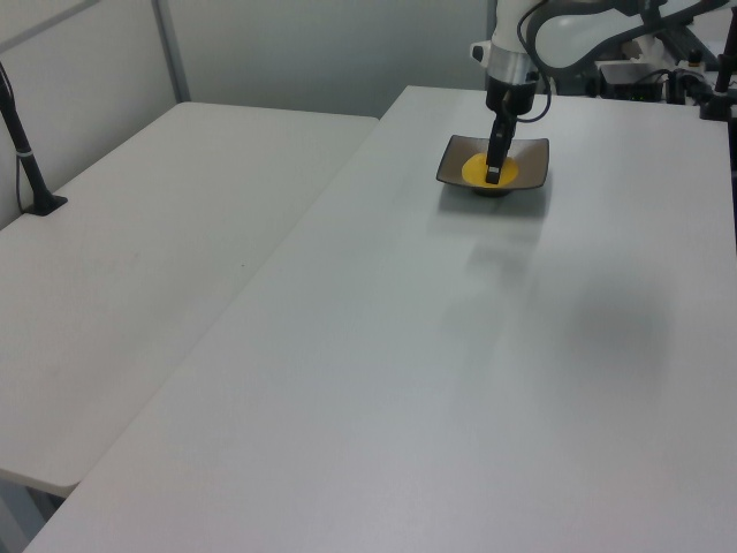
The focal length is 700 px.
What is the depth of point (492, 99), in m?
1.108
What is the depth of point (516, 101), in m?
1.092
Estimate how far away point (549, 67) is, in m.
0.942
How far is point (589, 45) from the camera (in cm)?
90.6
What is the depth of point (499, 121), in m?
1.115
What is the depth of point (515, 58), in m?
1.044
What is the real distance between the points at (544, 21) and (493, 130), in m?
0.246
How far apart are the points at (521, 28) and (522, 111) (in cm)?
13.3
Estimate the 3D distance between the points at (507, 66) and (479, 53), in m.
0.079
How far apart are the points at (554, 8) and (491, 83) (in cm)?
20.1
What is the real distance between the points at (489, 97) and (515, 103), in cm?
4.3
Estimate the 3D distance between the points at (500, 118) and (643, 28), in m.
0.278
